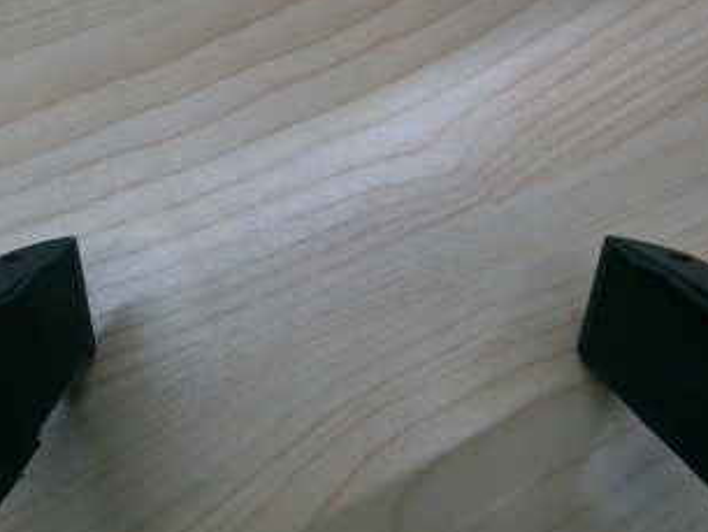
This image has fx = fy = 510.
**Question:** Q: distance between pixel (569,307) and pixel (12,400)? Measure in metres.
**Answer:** 0.097 m

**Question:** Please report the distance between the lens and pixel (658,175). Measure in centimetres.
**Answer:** 11.9 cm

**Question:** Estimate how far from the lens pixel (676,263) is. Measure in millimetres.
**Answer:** 77 mm

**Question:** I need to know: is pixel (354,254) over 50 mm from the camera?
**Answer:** yes

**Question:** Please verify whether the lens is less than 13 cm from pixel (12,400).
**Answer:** yes

